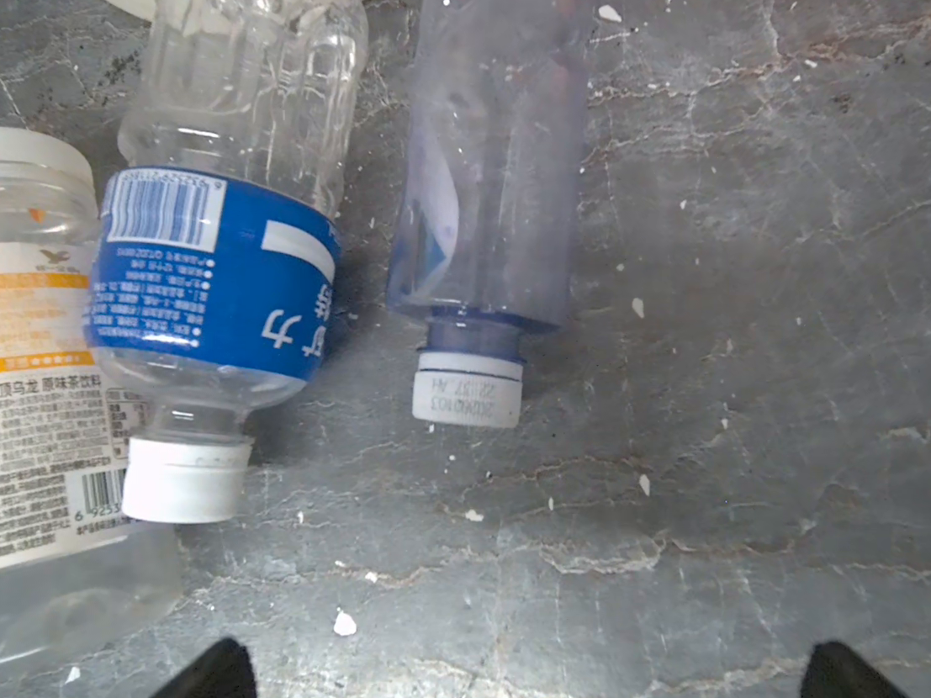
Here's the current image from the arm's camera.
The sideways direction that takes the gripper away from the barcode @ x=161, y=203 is right.
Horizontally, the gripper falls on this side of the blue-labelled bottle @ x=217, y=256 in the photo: right
